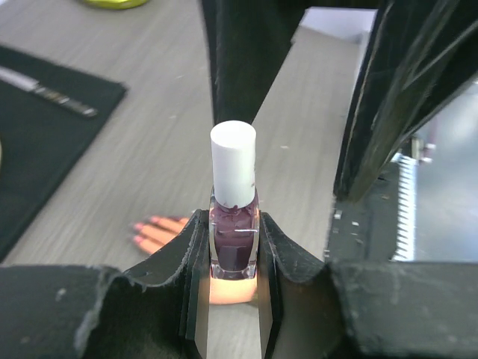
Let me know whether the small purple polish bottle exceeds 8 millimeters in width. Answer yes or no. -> Yes
